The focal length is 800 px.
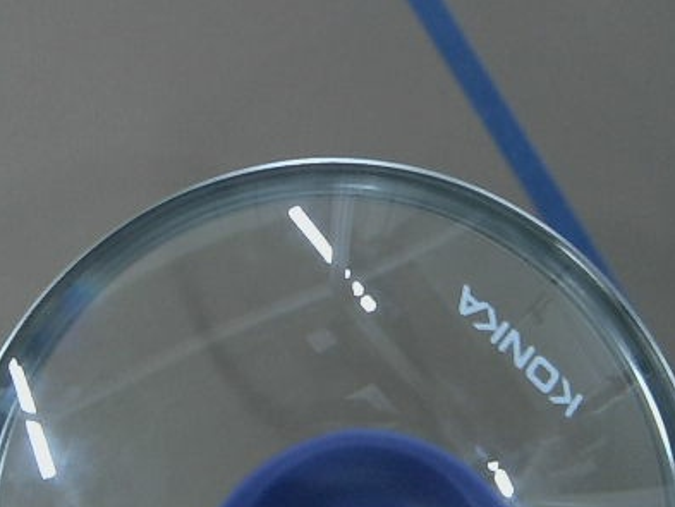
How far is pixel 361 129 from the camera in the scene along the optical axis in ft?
0.86

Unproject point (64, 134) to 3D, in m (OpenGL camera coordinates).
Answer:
(-0.090, 0.039, -0.258)

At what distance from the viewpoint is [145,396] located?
24.7 cm

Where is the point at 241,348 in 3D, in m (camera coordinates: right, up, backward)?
(-0.030, -0.030, -0.254)

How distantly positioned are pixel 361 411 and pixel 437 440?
0.03 meters

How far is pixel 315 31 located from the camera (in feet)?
0.85

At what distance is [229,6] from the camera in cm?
25.8

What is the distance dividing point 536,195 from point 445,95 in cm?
4.4

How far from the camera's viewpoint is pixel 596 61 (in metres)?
0.26

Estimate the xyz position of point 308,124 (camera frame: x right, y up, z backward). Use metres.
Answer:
(-0.010, 0.042, -0.260)

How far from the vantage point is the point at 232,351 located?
0.831 ft

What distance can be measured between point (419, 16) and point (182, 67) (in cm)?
8.0

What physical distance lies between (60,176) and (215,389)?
0.283 feet

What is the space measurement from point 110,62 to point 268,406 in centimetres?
12.4

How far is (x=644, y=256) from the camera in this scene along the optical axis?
26.5 cm

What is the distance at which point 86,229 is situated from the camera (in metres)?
0.26

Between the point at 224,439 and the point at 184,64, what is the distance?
0.400 feet

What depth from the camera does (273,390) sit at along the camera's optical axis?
0.26 m
